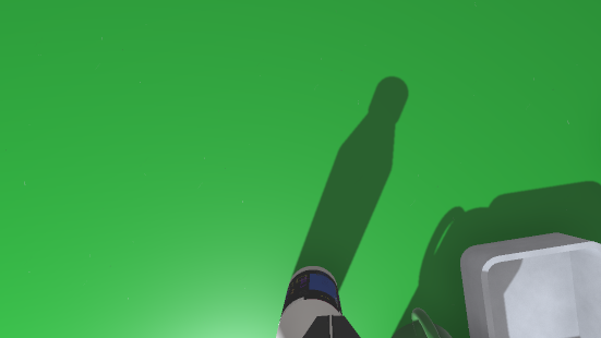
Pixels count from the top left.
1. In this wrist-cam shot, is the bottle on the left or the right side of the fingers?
left
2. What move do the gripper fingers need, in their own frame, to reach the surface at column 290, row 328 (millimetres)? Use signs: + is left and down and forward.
(27, 88, 85)
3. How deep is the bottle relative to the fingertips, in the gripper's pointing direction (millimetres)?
100
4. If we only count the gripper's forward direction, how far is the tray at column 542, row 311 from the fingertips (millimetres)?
194
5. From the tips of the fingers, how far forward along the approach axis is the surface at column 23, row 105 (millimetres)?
259
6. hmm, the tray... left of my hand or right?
right
